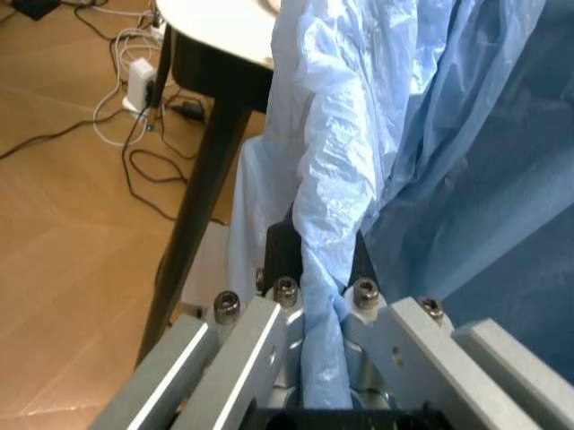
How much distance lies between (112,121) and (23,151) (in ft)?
0.919

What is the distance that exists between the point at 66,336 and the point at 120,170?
1.475 feet

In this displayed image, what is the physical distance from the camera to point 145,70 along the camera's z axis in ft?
3.467

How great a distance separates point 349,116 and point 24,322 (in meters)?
0.906

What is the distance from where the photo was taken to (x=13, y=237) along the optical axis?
2.507 ft

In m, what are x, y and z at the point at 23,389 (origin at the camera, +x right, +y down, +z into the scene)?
(-0.586, 0.288, 0.641)

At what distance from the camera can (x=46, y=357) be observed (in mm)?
683

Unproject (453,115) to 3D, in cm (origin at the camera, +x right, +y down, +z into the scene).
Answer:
(9.7, -4.4, 16.7)

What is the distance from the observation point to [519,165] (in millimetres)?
167

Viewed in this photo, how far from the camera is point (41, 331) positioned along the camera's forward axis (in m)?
0.701

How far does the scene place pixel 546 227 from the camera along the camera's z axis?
16.3 cm

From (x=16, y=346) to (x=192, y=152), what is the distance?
71.5 cm

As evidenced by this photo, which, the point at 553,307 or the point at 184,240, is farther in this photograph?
the point at 184,240

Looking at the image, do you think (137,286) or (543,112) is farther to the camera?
(137,286)

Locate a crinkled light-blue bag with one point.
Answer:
[359,169]

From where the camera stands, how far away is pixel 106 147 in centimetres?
101.8

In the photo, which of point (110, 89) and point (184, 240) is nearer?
point (184, 240)

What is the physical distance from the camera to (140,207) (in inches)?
38.29
